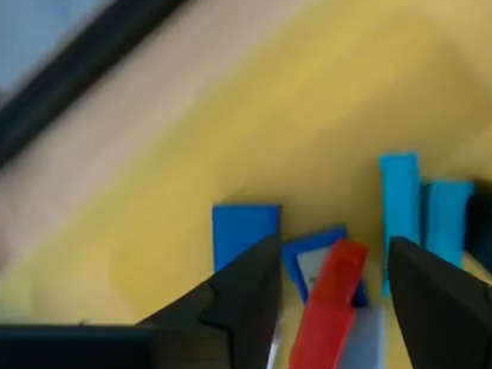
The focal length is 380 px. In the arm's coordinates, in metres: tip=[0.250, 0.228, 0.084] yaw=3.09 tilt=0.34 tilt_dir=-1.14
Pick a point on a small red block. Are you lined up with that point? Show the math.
Small red block: at (328, 311)
Spot straight below the gripper: (347, 212)
Offset right in the image ≈ -0.004 m
Offset up in the image ≈ -0.024 m
Image right, in the arm's axes = (cos(yaw), sin(yaw)) = (cos(3.09), sin(3.09)) = (-0.999, 0.052)
Image up, in the arm's axes = (-sin(yaw), cos(yaw)) = (-0.052, -0.999)
Move = offset right × image right + offset up × image up = -0.004 × (-0.999, 0.052) + (-0.024) × (-0.052, -0.999) = (0.005, 0.024) m
New position = tip + move = (0.250, 0.228) + (0.005, 0.024) = (0.255, 0.252) m
Distance to move = √(0.005² + 0.024²) = 0.025 m
Lined up (within 0.02 m)? 0.025 ≥ 0.02, so no
